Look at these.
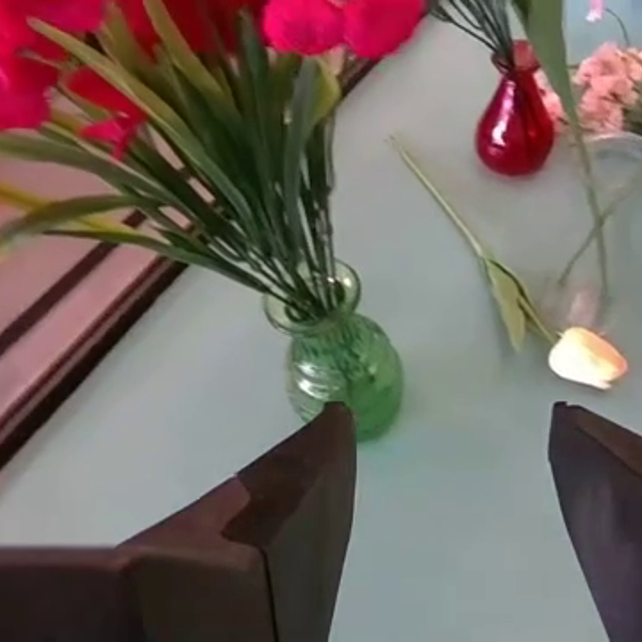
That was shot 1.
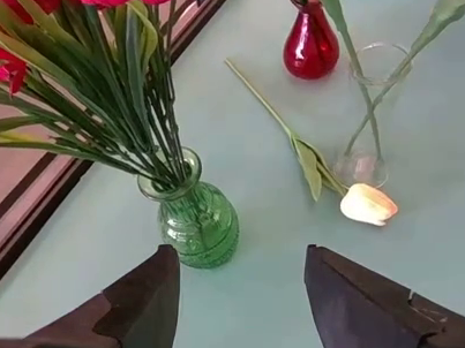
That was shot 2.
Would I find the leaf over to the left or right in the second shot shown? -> right
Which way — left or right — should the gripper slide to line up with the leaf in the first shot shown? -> right
